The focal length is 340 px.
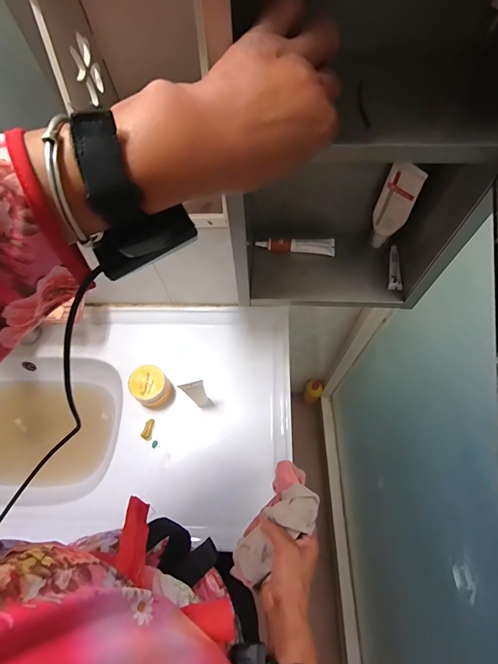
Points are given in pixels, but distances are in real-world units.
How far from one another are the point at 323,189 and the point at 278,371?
35.8 centimetres

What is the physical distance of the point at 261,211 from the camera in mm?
493

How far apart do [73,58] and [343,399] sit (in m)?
1.093

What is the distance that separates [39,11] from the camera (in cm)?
23.9

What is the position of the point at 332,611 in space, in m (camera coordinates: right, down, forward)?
(0.260, 0.869, 1.074)

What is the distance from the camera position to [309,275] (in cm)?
50.5

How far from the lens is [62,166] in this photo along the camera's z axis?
17.2 cm

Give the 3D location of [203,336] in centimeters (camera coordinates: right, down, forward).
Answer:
(-10.2, 0.9, 76.2)

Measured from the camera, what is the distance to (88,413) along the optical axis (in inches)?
31.95

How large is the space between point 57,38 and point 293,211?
0.320 metres

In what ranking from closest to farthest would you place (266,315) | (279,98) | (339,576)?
(279,98) < (266,315) < (339,576)

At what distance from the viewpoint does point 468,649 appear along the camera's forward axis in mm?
465

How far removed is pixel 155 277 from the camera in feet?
2.406

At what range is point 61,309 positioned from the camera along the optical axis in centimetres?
64.9

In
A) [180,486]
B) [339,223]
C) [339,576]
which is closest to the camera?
[339,223]

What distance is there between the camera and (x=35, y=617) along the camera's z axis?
0.201m

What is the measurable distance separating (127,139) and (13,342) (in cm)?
16.9

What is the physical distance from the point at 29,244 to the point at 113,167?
62 millimetres

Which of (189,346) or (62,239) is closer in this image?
(62,239)

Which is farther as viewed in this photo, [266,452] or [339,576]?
[339,576]

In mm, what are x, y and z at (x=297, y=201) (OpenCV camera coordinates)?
(69, -183, 486)

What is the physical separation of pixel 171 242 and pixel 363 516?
1.035 meters

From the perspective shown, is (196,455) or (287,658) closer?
(287,658)
